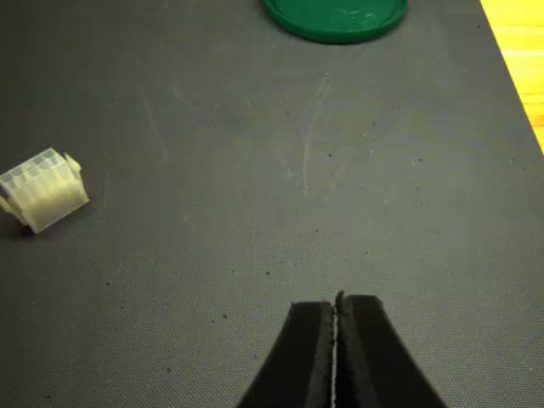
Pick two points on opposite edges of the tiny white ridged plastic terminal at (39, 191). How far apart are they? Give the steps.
Actual span ≈ 3.6 cm
Edges: (7, 212), (80, 166)
Span in pixels = √((80 - 7)² + (212 - 166)²) = 86 px
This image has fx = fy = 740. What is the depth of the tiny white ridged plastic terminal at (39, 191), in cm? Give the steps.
Depth = focal length · actual span / span in pixels = 740 · 3.6 / 86 = 31.0 cm
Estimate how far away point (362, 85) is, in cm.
39.1
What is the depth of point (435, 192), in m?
0.350
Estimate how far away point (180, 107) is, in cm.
36.6
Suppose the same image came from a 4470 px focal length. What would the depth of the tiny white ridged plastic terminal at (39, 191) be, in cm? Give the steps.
Depth = focal length · actual span / span in pixels = 4470 · 3.6 / 86 = 187.1 cm
